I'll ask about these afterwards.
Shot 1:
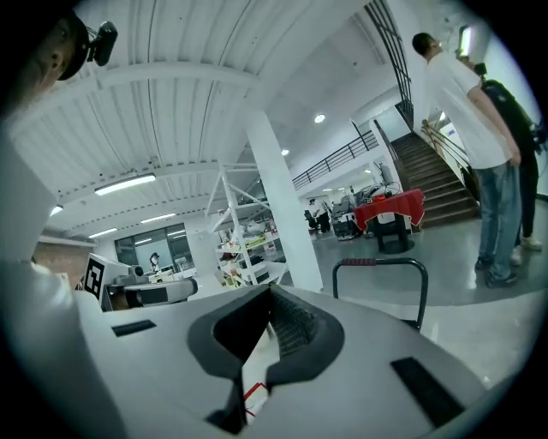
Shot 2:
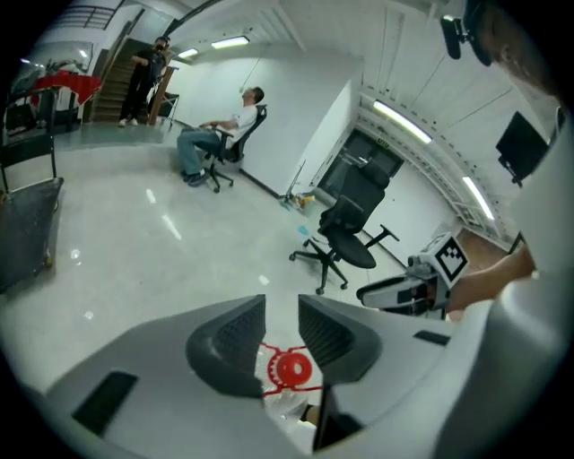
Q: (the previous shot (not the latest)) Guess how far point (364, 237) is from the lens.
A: 256 cm
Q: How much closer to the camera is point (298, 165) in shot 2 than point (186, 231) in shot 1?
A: 283 cm
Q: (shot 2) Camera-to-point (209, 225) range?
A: 104 cm
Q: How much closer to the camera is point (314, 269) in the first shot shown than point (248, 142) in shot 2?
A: 87 cm
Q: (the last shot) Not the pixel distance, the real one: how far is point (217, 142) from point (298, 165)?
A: 125 cm
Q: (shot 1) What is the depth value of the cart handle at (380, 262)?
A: 49 cm
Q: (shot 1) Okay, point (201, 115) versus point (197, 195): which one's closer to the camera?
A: Point (201, 115)
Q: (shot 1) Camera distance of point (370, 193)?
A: 161 cm
